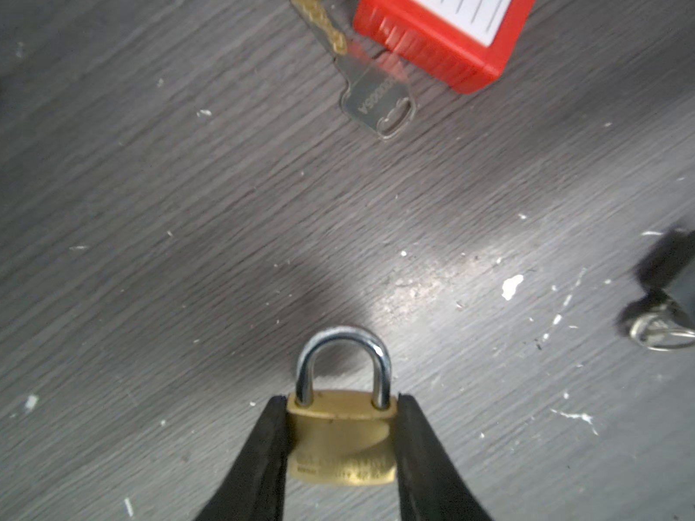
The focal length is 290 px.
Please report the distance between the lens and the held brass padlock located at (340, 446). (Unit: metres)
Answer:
I'd say 0.087 metres.
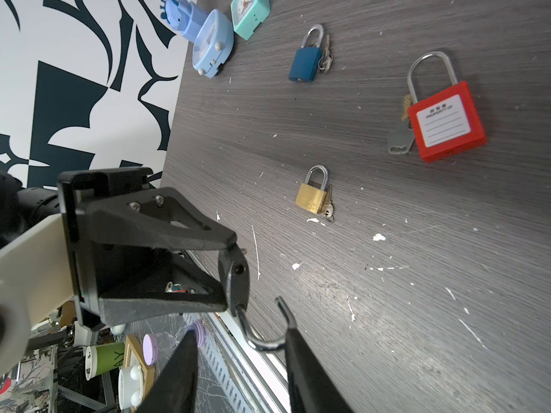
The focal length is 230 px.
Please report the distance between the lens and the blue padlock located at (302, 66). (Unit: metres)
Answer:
I'd say 0.308 metres.
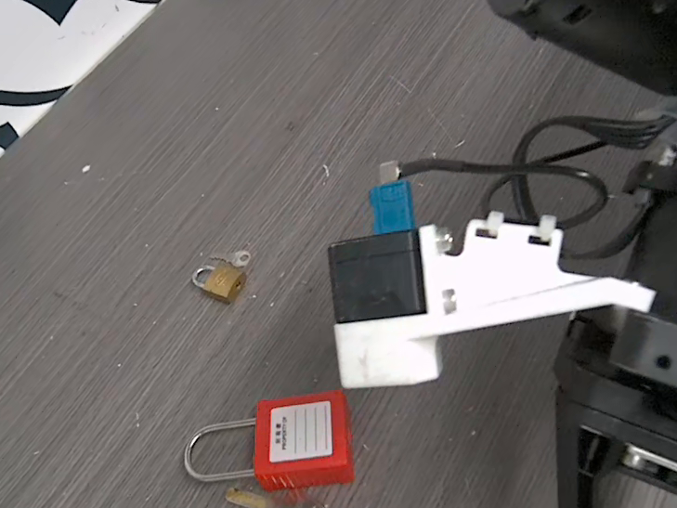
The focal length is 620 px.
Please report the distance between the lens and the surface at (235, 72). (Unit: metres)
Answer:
I'd say 0.555 metres.
